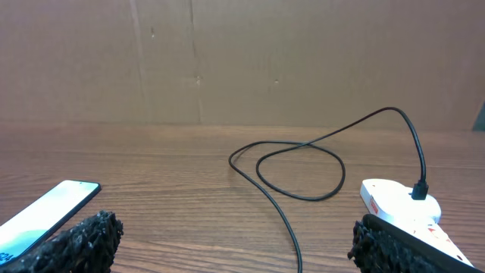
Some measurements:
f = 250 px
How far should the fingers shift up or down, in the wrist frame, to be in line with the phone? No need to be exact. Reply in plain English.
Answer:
Approximately 177 mm down.
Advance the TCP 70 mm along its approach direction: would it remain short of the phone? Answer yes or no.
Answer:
yes
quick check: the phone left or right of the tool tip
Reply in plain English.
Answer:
Left, that's it.
